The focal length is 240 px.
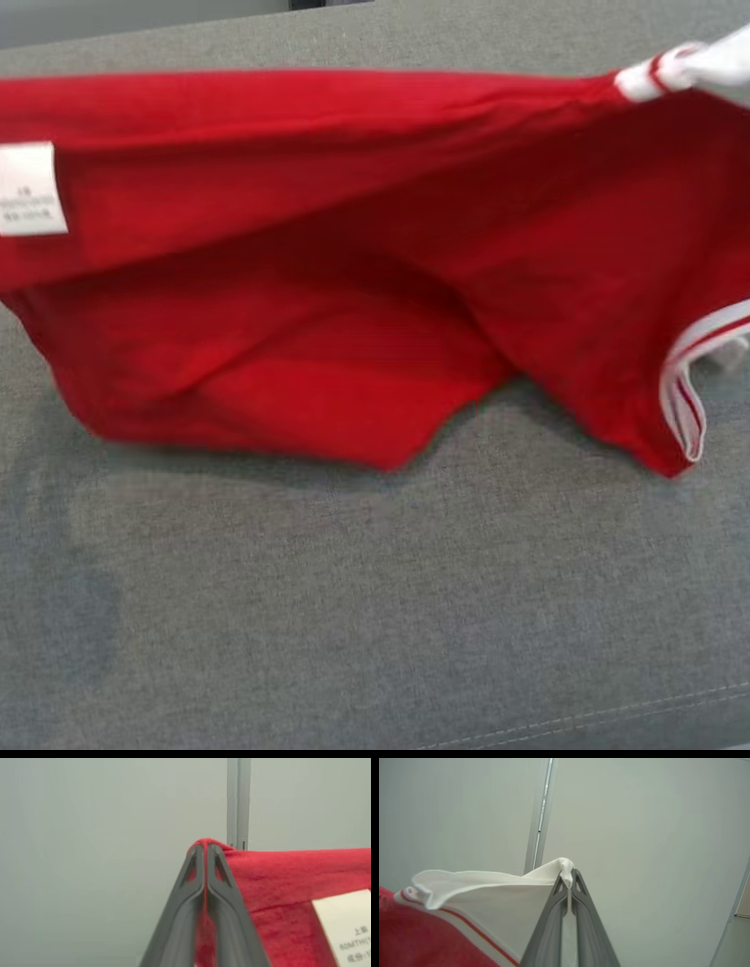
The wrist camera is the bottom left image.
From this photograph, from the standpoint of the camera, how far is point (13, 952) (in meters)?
0.648

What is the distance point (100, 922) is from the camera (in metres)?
0.664

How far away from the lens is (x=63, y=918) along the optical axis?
0.642 meters

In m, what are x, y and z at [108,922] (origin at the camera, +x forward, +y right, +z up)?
(0.668, -0.209, -0.164)

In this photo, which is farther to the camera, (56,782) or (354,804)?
(354,804)

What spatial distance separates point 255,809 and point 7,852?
647 mm

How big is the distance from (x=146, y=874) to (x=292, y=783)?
49.0 centimetres

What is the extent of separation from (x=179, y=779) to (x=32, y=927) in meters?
0.539

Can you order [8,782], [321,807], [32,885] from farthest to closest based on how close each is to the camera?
[321,807], [32,885], [8,782]

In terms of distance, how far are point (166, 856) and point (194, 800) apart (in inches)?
6.56

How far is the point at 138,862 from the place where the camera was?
2.067ft

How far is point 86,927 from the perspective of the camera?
0.660m

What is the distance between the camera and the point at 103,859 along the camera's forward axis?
61.2cm

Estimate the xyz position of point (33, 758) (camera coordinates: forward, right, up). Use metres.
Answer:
(0.516, -0.344, 0.235)

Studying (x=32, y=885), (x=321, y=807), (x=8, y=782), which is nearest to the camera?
(x=8, y=782)

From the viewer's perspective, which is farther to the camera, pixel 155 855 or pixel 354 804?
pixel 354 804

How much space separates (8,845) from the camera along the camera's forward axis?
0.565m

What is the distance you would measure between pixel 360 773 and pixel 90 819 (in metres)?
0.801

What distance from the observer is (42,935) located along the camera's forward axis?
0.647 meters

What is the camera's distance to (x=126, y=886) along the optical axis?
645 millimetres

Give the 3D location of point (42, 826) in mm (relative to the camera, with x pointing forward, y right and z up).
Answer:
(564, -341, 87)

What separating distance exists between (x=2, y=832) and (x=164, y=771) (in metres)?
0.408

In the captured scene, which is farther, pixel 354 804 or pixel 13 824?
pixel 354 804
